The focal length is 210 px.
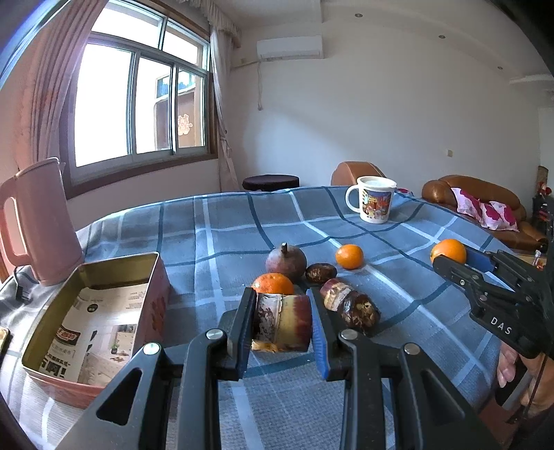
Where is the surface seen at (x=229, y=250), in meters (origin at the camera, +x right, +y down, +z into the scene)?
(-0.081, 0.019, 0.342)

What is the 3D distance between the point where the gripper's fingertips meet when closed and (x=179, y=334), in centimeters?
12.9

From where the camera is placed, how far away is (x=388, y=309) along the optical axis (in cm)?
20.9

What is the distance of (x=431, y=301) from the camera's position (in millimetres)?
207

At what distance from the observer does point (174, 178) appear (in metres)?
1.63

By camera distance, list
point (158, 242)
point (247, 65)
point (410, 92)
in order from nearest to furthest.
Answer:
1. point (158, 242)
2. point (410, 92)
3. point (247, 65)

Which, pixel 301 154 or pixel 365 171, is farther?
pixel 301 154

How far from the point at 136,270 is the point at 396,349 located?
30.4 cm

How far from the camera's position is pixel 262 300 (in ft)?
0.34

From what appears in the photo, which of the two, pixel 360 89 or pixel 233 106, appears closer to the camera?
pixel 360 89

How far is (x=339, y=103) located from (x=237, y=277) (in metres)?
2.58

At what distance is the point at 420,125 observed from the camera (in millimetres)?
1946

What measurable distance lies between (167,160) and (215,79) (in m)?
1.19

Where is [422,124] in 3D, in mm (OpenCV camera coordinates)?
(1799, -1439, 1932)

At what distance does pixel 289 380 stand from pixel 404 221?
44.9 centimetres

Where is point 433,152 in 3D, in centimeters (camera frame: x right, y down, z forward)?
(198.9, -111.2, 204.3)

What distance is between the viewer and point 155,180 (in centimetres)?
140.1

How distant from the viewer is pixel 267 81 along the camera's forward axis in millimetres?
2125

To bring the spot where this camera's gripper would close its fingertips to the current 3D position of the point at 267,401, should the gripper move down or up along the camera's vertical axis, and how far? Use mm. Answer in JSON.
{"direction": "down", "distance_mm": 85}

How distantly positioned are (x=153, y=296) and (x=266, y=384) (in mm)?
137

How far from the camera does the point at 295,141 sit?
7.906 feet

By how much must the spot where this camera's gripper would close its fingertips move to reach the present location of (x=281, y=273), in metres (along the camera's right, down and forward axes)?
(0.003, 0.006, 0.120)

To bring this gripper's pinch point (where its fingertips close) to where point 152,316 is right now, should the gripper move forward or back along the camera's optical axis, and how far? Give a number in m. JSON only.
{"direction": "forward", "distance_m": 0.034}

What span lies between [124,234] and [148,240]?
6.8cm

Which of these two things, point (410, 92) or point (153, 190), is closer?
point (153, 190)

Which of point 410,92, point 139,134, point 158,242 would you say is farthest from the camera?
point 410,92

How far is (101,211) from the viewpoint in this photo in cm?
93.1
